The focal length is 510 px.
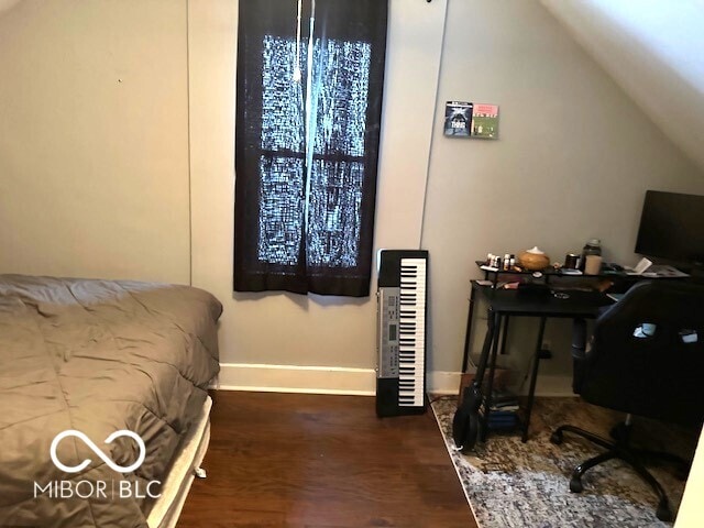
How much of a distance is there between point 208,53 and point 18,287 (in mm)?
1453

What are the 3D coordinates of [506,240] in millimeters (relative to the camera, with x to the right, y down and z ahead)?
(880, -135, 2885)

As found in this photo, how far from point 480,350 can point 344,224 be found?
1.11 meters

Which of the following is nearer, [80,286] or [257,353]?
[80,286]

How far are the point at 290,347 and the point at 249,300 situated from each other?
1.21 ft

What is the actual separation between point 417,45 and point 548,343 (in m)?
1.86

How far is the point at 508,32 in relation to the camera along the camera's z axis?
2.63m

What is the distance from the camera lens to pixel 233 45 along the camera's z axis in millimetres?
2559

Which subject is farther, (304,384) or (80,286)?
(304,384)

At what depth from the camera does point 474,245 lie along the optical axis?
9.47 feet

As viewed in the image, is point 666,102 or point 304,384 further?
point 304,384

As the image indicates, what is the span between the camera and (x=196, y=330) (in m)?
2.30

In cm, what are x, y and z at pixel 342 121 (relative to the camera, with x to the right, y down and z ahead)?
(-5, -74, 264)

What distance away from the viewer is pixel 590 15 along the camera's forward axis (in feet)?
7.51

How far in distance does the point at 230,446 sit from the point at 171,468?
524mm

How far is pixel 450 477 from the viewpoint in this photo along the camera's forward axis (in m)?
2.33

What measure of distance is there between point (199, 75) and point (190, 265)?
101cm

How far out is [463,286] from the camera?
2.94m

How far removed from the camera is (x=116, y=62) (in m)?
2.61

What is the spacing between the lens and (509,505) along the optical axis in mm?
2154

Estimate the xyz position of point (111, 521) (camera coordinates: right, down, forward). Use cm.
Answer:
(-65, 70, 137)
